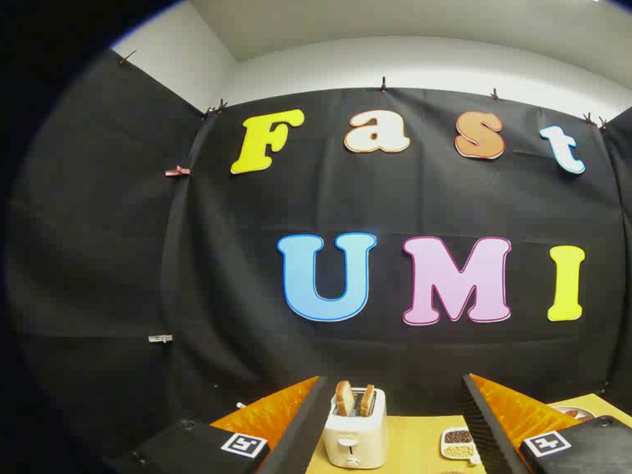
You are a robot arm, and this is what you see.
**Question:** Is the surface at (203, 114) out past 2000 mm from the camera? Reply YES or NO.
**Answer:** NO

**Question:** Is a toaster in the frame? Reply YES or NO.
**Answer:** YES

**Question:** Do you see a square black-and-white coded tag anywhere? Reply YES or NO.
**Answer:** YES

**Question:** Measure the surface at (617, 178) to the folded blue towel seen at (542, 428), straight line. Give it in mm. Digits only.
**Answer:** folded blue towel not found

